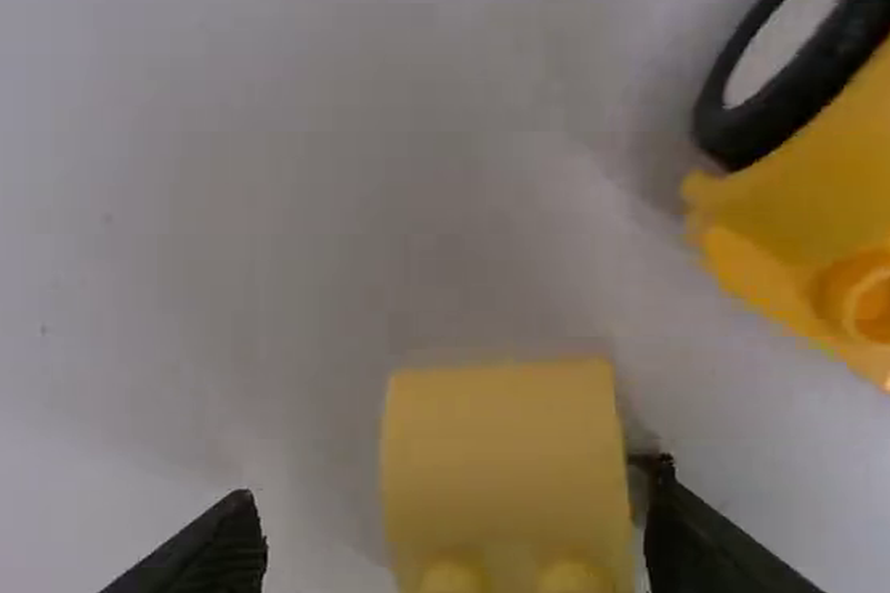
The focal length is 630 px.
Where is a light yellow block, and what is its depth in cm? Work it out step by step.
Location: (504, 454)
Opposite edges: (384, 522), (631, 511)
Apparent size = √((631 - 384)² + (522 - 511)²) = 247 px
Real size ≈ 3.0 cm
Depth = focal length × real size / apparent size = 630 × 3.0 / 247 = 7.7 cm
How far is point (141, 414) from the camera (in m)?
0.103
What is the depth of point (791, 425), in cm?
9.1
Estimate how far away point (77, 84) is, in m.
0.083
